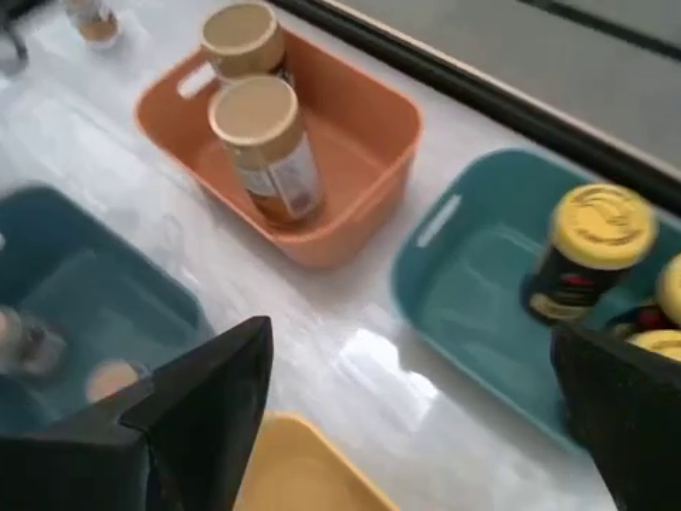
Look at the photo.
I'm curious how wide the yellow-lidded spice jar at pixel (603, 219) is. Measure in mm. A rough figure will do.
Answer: roughly 49 mm
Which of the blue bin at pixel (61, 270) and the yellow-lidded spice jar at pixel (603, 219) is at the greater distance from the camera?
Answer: the blue bin
